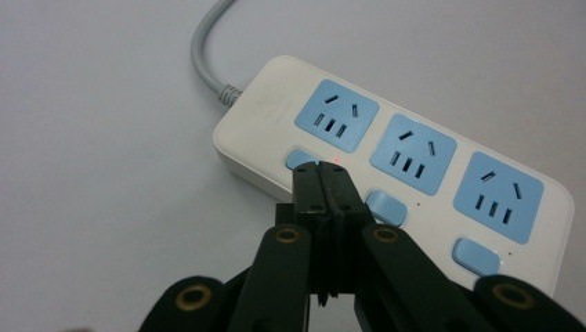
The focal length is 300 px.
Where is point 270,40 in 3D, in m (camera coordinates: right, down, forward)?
(-0.017, -0.091, 0.216)

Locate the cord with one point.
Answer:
(198, 50)

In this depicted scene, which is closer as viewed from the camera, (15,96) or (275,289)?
(275,289)

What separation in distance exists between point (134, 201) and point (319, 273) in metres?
0.134

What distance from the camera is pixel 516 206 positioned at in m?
0.140

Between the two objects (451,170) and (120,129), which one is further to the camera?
(120,129)

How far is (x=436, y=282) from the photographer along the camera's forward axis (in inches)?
2.21

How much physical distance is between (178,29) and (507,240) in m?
0.241

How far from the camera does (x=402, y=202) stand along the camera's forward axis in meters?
0.142

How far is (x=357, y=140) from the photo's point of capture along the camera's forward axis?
15.4 cm

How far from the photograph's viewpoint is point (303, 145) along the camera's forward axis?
0.504 ft

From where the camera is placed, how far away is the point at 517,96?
0.198m

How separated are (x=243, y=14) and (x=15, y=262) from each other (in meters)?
0.210

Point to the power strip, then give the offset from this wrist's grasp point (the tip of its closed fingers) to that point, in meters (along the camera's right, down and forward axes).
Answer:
(416,228), offset (0.047, 0.021, 0.023)

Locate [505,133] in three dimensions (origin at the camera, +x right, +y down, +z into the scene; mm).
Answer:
(134, -21, 188)

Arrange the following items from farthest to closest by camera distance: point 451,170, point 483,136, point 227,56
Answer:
point 227,56
point 483,136
point 451,170

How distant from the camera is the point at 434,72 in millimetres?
206

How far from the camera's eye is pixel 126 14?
22.6 centimetres

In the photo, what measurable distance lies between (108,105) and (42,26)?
0.313 feet
